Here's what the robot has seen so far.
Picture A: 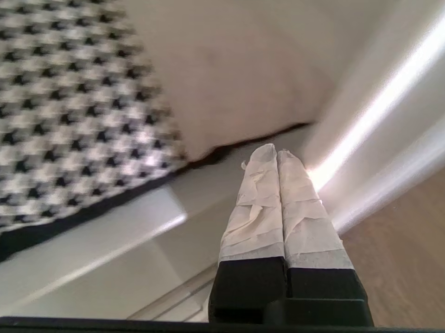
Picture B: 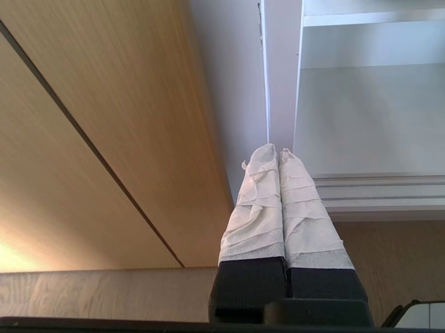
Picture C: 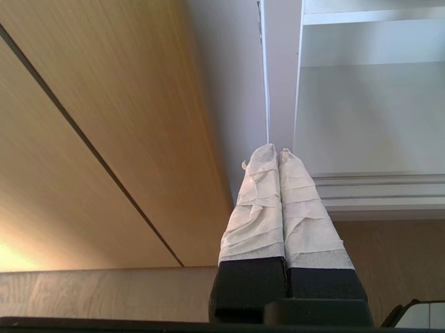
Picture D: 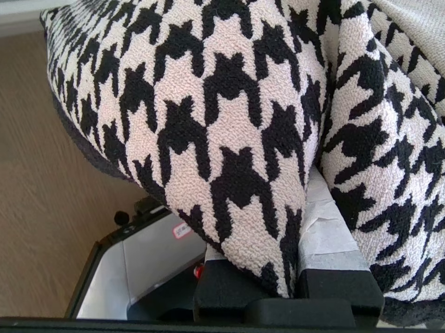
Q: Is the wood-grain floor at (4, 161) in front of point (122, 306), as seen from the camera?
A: No.
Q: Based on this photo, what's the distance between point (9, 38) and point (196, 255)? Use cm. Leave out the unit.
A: 52.6
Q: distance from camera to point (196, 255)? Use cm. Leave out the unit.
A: 49.5
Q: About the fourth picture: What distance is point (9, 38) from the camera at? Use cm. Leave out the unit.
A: 59.2
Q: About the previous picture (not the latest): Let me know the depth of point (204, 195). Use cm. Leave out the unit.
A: 43.7
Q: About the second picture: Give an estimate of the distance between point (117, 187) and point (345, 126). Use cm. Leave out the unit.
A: 70.1
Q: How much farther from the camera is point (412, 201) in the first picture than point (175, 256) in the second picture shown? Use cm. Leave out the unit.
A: 48.0
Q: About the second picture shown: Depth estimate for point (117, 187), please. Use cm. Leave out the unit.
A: 41.4
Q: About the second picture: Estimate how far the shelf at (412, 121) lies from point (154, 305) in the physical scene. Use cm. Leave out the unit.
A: 87.4
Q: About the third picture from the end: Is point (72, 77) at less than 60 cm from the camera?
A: Yes.
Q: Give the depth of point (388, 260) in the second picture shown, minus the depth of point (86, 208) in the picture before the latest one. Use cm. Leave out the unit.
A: 25.4
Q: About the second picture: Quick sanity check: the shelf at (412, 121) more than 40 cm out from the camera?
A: Yes.
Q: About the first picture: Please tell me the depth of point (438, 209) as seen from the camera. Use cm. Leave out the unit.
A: 106.8
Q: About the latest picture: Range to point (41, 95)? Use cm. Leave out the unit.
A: 61.4
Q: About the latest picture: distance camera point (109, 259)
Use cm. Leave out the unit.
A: 43.0
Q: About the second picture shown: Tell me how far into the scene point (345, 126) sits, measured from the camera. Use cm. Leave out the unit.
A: 87.7
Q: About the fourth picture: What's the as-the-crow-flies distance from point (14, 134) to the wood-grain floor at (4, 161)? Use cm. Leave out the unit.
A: 5.9
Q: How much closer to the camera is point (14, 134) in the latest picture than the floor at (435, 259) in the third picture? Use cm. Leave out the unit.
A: 10.0
